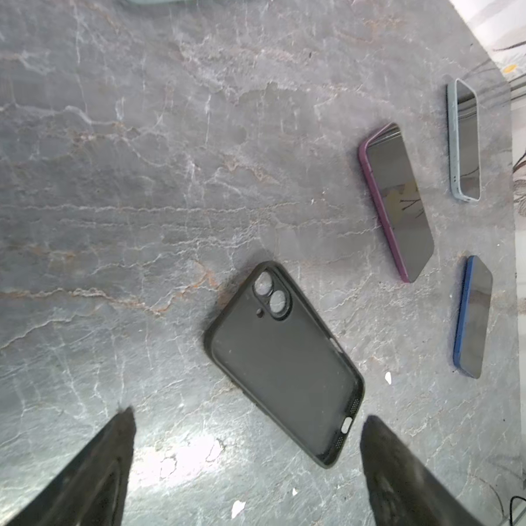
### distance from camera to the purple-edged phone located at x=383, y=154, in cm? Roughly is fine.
28 cm.

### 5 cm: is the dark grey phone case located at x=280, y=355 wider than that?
Yes.

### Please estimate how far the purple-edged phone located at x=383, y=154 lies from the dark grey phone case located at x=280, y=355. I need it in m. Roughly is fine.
0.20 m.

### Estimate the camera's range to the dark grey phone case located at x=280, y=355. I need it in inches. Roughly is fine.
8 in.

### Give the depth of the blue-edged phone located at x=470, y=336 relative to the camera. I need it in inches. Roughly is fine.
15 in.

